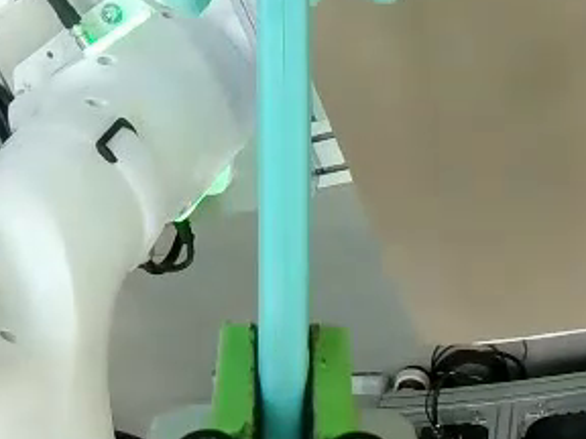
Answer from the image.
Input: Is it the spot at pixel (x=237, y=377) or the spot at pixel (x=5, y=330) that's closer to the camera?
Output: The spot at pixel (x=237, y=377).
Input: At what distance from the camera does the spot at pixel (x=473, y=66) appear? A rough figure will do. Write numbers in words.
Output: Fourteen inches.
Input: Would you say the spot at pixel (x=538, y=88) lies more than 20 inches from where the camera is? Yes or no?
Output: No.
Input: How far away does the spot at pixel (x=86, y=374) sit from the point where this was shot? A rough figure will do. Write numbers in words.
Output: Thirteen inches.
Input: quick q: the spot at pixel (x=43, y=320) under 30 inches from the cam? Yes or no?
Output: Yes.
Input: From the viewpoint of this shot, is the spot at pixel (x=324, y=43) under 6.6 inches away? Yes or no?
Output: No.
